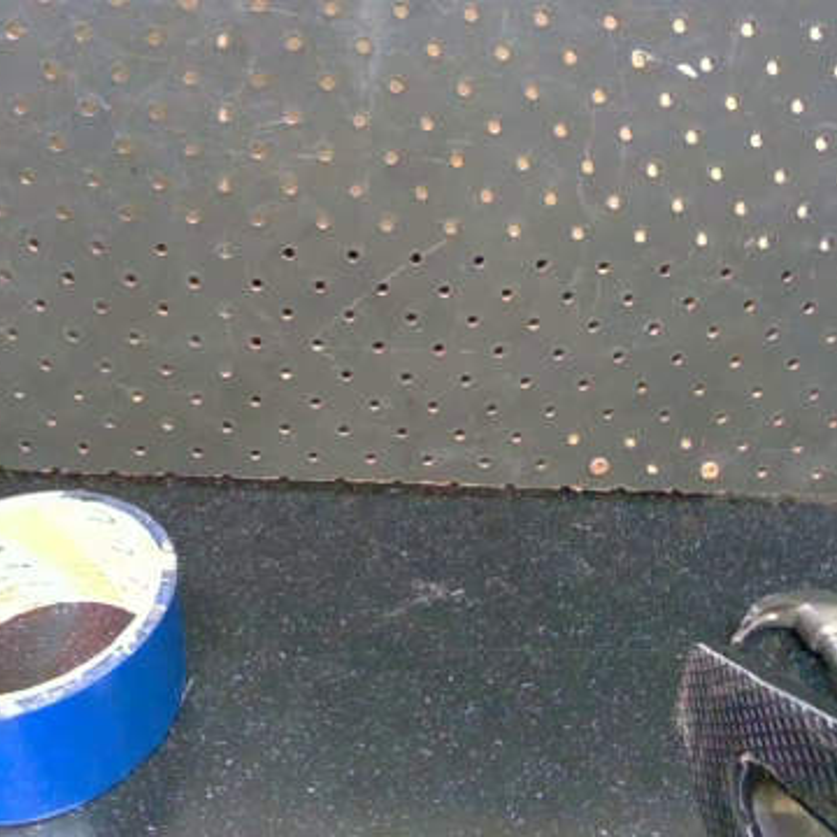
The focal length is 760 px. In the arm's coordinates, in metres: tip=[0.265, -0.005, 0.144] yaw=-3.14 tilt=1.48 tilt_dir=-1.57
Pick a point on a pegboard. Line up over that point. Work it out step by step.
Pegboard: at (596, 245)
Going straight down, the gripper lands: below the image
Offset right in the image: about 0.102 m
Offset up in the image: about 0.229 m
Image right, in the arm's axes = (cos(yaw), sin(yaw)) = (cos(-3.14), sin(-3.14)) = (-1.000, -0.002)
Image up, in the arm's axes = (-sin(yaw), cos(yaw)) = (0.002, -1.000)
Move = offset right * image right + offset up * image up = 0.102 * (-1.000, -0.002) + 0.229 * (0.002, -1.000) = (-0.102, -0.229) m
Goal = tip + move = (0.265, -0.005) + (-0.102, -0.229) = (0.163, -0.234) m
Length of the move = sqrt((-0.102)^2 + (-0.229)^2) = 0.251 m
Lined up to begin with (within 0.02 m)? 0.251 >= 0.02, so no
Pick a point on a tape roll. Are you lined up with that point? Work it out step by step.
Tape roll: at (33, 584)
Going straight down, the gripper lands: below the image
Offset right in the image: about -0.103 m
Offset up in the image: about 0.126 m
Image right, in the arm's axes = (cos(yaw), sin(yaw)) = (cos(-3.14), sin(-3.14)) = (-1.000, -0.002)
Image up, in the arm's axes = (-sin(yaw), cos(yaw)) = (0.002, -1.000)
Move = offset right * image right + offset up * image up = -0.103 * (-1.000, -0.002) + 0.126 * (0.002, -1.000) = (0.103, -0.126) m
Goal = tip + move = (0.265, -0.005) + (0.103, -0.126) = (0.368, -0.131) m
Length of the move = sqrt(0.103^2 + (-0.126)^2) = 0.163 m
Lined up (within 0.02 m)? 0.163 >= 0.02, so no
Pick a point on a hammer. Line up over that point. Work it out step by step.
Hammer: at (828, 619)
Going straight down, the gripper lands: below the image
Offset right in the image: about 0.182 m
Offset up in the image: about 0.126 m
Image right, in the arm's axes = (cos(yaw), sin(yaw)) = (cos(-3.14), sin(-3.14)) = (-1.000, -0.002)
Image up, in the arm's axes = (-sin(yaw), cos(yaw)) = (0.002, -1.000)
Move = offset right * image right + offset up * image up = 0.182 * (-1.000, -0.002) + 0.126 * (0.002, -1.000) = (-0.182, -0.126) m
Goal = tip + move = (0.265, -0.005) + (-0.182, -0.126) = (0.083, -0.131) m
Length of the move = sqrt((-0.182)^2 + (-0.126)^2) = 0.221 m
Lined up to begin with (within 0.02 m)? 0.221 >= 0.02, so no
